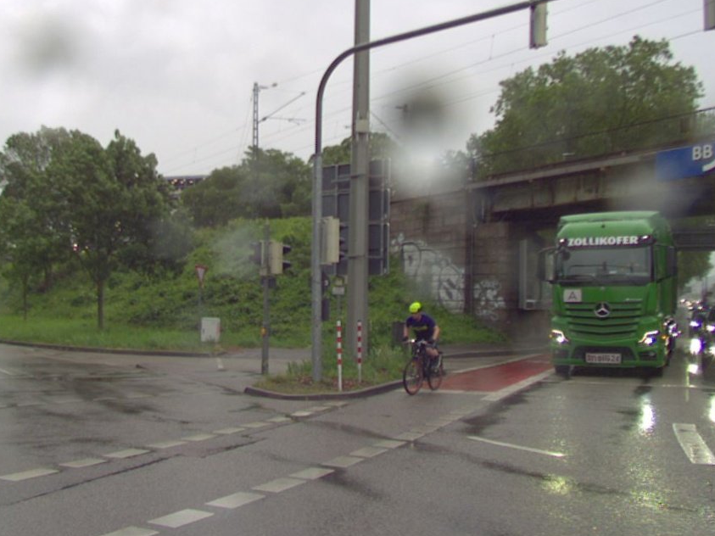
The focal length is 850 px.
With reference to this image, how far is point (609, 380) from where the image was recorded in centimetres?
2000

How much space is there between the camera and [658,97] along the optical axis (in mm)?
58565

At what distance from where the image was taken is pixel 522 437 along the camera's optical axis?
1068 centimetres

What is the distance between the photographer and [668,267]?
22784 millimetres

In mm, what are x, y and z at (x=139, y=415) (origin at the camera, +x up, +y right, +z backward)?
(-2047, -3091, -11682)

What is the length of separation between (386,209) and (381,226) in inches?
15.6

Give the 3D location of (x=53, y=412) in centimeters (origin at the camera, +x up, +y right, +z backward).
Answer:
(-208, -445, -1187)

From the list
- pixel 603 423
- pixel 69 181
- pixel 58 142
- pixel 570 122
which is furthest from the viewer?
pixel 58 142

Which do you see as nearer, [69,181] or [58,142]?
[69,181]

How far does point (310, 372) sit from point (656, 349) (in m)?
7.84

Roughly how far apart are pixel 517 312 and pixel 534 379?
1683cm

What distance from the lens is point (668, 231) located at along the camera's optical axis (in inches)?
901

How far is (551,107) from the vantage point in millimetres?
60990

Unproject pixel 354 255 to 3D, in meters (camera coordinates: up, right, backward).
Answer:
(0.26, -0.12, -19.14)

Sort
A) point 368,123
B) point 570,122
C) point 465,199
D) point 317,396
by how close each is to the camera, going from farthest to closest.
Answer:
point 570,122
point 465,199
point 368,123
point 317,396

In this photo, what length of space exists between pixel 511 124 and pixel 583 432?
53.3 m

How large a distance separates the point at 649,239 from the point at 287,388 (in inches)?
379

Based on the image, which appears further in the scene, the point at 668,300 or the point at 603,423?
the point at 668,300

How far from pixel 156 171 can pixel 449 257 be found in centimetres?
1291

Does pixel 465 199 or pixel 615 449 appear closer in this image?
pixel 615 449

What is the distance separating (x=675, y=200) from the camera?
105ft

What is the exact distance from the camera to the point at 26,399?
1343cm

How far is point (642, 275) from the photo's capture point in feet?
67.3
